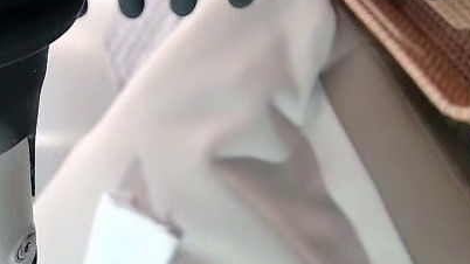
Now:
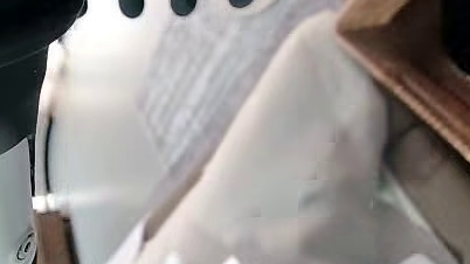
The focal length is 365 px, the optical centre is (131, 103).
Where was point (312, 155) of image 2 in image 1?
[245, 63]
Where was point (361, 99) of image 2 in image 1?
[311, 12]
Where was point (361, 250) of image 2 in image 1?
[274, 163]
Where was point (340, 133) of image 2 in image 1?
[280, 44]
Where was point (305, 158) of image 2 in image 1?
[237, 64]
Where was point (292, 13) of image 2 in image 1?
out of view
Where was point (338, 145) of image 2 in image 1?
[275, 56]
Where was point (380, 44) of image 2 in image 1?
out of view
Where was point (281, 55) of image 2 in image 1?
out of view
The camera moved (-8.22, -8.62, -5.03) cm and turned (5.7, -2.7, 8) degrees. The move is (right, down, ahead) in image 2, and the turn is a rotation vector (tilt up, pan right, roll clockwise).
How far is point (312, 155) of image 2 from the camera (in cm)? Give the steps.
Same point in image 1: (245, 63)
Lens distortion: small
With the camera's turn undone = (245, 63) rotated by (-5.7, 2.7, -8) degrees = (259, 82)
Shift in y = 82 - 155 = -73 px
Pixels from centre = 82 - 103 = -21 px
Depth = (focal length · move down - pixels from centre · move ahead) / shift = (365 · (-8.62) - (-21) · (-5.03)) / (-73) = (-3146.3 - 105.63) / (-73) = -3251.93 / (-73) = 44.5 cm
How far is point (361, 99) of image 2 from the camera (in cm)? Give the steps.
Same point in image 1: (311, 12)
Lens distortion: small
With the camera's turn undone = (311, 12) rotated by (-5.7, 2.7, -8) degrees = (316, 23)
Shift in y = 23 - 99 = -76 px
Pixels from centre = 23 - 103 = -80 px
Depth = (focal length · move down - pixels from centre · move ahead) / shift = (365 · (-8.62) - (-80) · (-5.03)) / (-76) = (-3146.3 - 402.4) / (-76) = -3548.7 / (-76) = 46.7 cm
